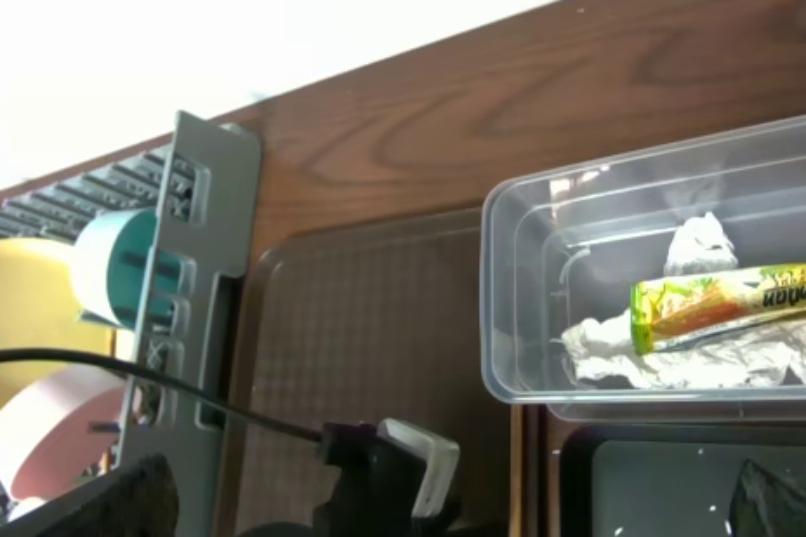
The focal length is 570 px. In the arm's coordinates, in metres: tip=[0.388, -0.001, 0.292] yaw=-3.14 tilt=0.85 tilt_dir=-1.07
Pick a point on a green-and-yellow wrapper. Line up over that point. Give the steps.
Green-and-yellow wrapper: at (688, 308)
Where the gripper would land: (679, 480)
Offset right in the picture ≈ 0.019 m
Offset up in the picture ≈ 0.097 m
Picture right, in the arm's axes = (cos(yaw), sin(yaw)) = (cos(-3.14), sin(-3.14)) = (-1.000, -0.002)
Picture up, in the arm's axes = (-sin(yaw), cos(yaw)) = (0.002, -1.000)
Move = offset right × picture right + offset up × picture up = 0.019 × (-1.000, -0.002) + 0.097 × (0.002, -1.000) = (-0.019, -0.097) m
Target = tip + move = (0.388, -0.001) + (-0.019, -0.097) = (0.369, -0.098) m
Distance to move = √((-0.019)² + (-0.097)²) = 0.099 m
Lined up already (within 0.02 m)? 0.099 ≥ 0.02, so no
